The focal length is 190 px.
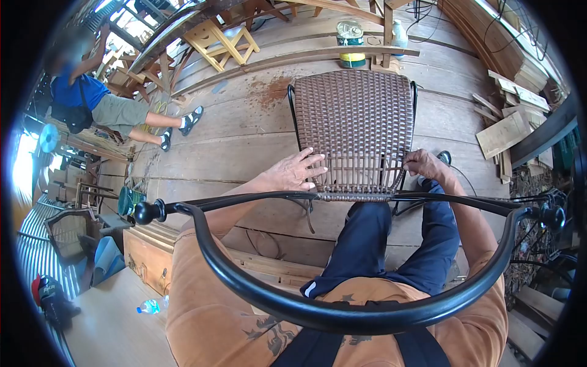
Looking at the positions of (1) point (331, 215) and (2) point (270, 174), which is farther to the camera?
(1) point (331, 215)

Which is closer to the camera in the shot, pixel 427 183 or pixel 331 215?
pixel 427 183

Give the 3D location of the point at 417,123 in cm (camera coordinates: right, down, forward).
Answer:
(66.3, -36.9, 85.3)

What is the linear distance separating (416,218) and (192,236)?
3.131 ft

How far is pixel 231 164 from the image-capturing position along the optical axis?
44.54 inches

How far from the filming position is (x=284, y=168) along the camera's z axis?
0.47m

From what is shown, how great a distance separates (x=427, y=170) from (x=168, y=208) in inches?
19.15

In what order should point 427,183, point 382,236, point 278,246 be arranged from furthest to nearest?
point 278,246
point 427,183
point 382,236

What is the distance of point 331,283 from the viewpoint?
0.44 m

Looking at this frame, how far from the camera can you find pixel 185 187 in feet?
4.05

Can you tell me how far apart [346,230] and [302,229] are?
1.556ft

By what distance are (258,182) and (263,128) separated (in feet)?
2.56

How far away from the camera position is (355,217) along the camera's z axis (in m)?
0.48

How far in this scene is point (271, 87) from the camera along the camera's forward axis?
1.15 metres

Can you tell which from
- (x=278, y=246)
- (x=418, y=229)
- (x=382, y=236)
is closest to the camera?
(x=382, y=236)

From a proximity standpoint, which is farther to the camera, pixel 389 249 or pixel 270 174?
pixel 389 249

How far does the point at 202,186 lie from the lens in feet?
3.89

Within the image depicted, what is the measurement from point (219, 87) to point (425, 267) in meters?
1.75

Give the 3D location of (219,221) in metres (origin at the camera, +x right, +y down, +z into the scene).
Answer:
(-0.146, 0.059, 0.322)

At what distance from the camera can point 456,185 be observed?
0.30 meters

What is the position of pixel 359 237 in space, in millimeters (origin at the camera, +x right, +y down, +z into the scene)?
(149, 118, 436)

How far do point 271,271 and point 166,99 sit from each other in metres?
2.19

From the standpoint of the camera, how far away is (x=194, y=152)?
126.1cm
